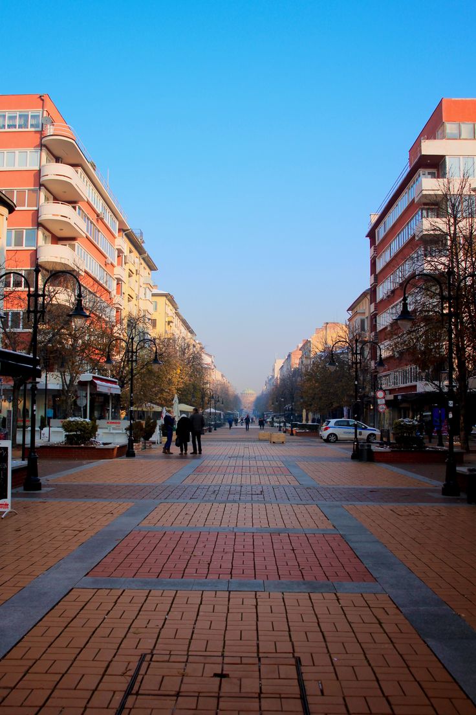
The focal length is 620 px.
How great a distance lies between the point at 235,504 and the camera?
11.1m

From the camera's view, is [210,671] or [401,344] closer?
[210,671]

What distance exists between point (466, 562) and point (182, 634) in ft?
12.5

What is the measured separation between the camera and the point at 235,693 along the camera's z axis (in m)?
3.77

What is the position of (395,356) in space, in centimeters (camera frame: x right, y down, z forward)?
(771, -5, 3022)

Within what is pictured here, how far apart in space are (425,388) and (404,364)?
22.6 feet

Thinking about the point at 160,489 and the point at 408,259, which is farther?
the point at 408,259

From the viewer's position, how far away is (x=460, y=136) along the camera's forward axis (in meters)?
45.8

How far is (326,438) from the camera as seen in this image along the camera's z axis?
39.9 meters

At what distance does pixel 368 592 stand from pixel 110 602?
2.39 m

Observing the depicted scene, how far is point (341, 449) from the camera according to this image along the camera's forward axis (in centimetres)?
2981

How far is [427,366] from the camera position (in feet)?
85.4

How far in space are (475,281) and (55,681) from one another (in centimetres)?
2123

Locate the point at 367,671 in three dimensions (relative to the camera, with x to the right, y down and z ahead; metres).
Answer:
(0.86, 2.09, 4.11)

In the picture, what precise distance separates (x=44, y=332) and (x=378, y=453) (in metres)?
16.9

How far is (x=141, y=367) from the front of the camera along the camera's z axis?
4169 cm

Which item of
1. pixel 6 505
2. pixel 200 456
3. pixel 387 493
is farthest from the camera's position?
pixel 200 456

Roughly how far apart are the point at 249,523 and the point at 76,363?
82.7 feet

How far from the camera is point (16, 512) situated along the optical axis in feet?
32.9

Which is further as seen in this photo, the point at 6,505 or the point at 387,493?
the point at 387,493

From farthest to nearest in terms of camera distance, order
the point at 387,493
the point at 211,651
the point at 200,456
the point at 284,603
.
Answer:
the point at 200,456 > the point at 387,493 > the point at 284,603 > the point at 211,651

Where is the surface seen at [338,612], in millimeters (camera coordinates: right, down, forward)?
(864, 2188, 5305)

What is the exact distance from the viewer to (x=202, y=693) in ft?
12.4
